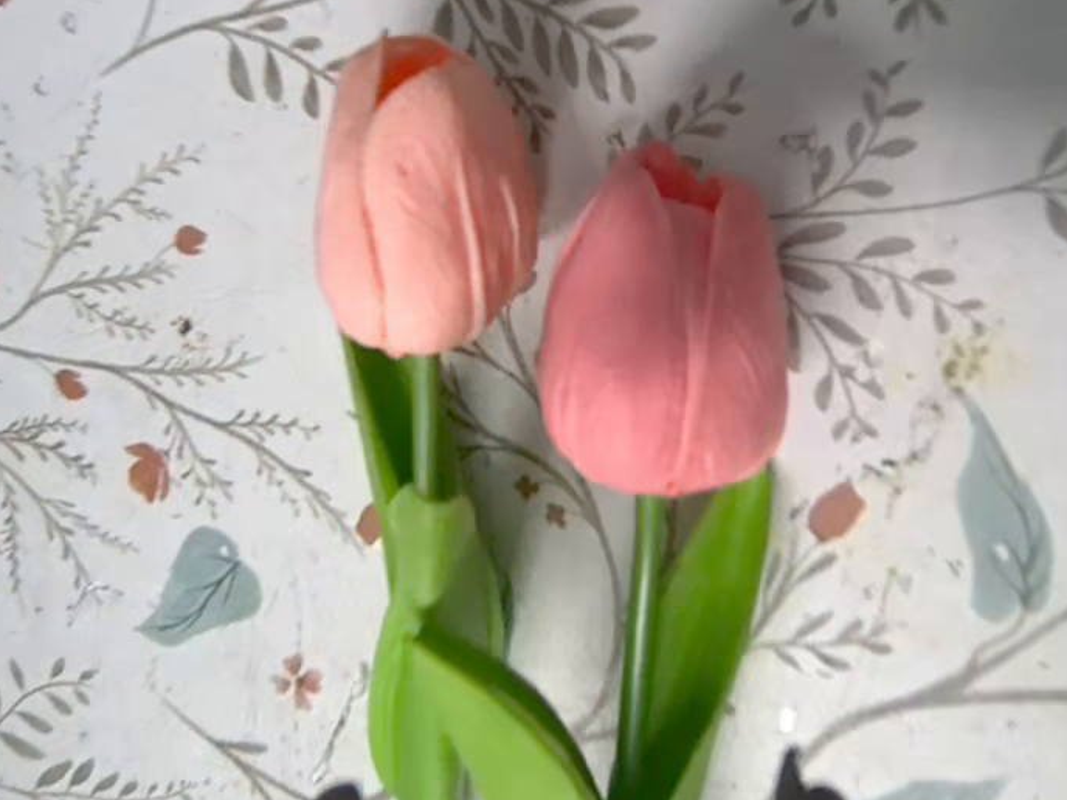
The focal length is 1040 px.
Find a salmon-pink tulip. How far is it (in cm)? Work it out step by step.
Pixel: (661, 320)
Edge pixels: (546, 318), (782, 318)
Span in the image = 782 - 546 = 236 px
True span ≈ 3.0 cm
Depth = focal length × true span / span in the image = 1040 × 3.0 / 236 = 13.2 cm
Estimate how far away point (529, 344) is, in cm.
17.7
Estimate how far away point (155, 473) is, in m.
0.211
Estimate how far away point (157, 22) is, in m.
0.196
